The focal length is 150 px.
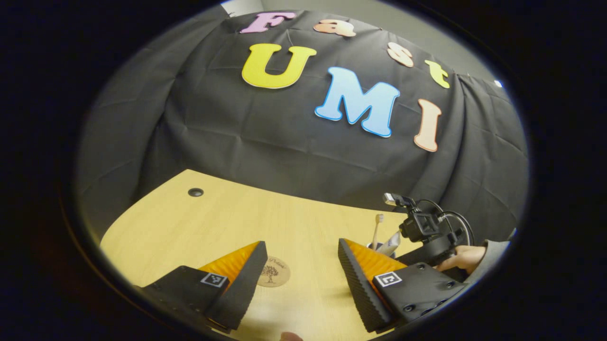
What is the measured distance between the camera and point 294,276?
0.277 metres

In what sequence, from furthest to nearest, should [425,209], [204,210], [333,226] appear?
[425,209], [333,226], [204,210]

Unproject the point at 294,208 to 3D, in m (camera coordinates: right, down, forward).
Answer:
(-0.038, 0.156, 0.602)

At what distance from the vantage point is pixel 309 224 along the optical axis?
518mm

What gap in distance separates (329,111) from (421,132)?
1.922 ft

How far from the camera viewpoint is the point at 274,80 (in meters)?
0.637

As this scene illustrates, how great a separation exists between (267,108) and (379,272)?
779mm

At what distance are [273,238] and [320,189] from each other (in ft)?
1.454

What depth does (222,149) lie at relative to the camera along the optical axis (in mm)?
700

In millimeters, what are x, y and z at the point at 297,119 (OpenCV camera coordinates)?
(-29, -301, 693)

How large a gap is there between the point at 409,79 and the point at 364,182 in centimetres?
79.7

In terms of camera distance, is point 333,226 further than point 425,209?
No

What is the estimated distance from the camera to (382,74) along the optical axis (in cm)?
61.0

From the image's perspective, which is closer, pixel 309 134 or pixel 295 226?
pixel 295 226

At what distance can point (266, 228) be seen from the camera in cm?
43.4

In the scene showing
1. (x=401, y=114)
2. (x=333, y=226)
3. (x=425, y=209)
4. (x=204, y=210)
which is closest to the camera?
(x=204, y=210)

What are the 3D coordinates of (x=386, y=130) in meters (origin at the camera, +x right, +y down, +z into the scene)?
(0.444, -0.271, 0.699)

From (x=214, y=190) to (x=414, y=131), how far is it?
42.27 inches

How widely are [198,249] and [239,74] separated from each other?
89.9cm

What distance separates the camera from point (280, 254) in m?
0.344

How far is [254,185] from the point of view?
76.1cm

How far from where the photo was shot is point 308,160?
74.6 centimetres

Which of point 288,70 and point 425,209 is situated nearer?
point 288,70
